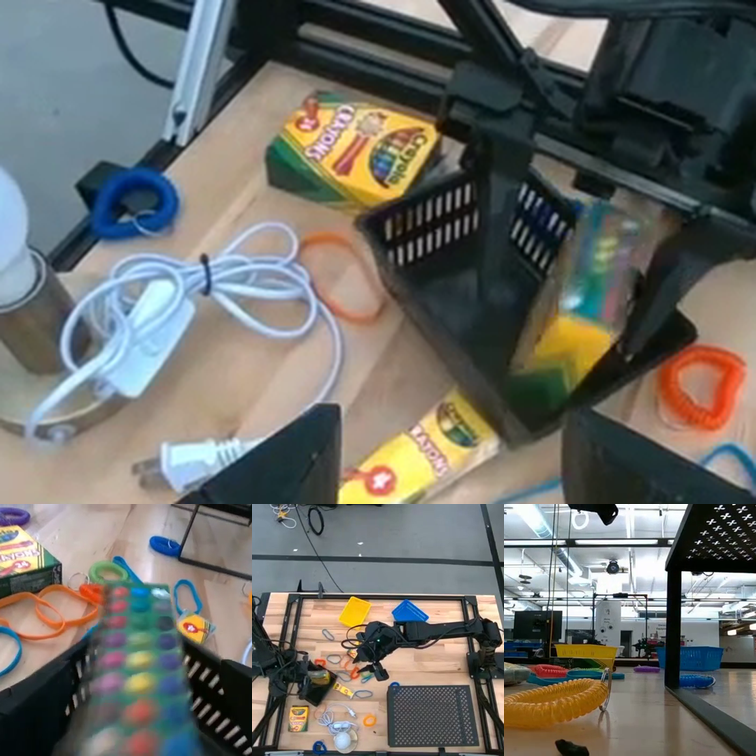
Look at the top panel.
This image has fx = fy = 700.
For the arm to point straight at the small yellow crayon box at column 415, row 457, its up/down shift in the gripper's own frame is 12.9 cm down.
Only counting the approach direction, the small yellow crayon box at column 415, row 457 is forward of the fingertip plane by 19.6 cm.
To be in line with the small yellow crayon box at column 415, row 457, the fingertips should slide 0.3 cm to the left.
